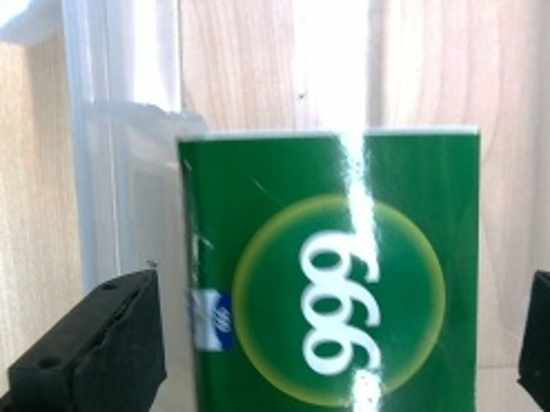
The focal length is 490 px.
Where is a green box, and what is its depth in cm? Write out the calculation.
Pixel: (335, 214)
Opposite edges: (192, 301), (475, 293)
Apparent size = √((475 − 192)² + (301 − 293)²) = 283 px
Real size ≈ 7.2 cm
Distance = focal length × real size / apparent size = 490 × 7.2 / 283 = 12.5 cm
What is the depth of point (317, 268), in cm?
12.0
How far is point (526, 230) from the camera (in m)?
0.21
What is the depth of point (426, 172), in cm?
11.9
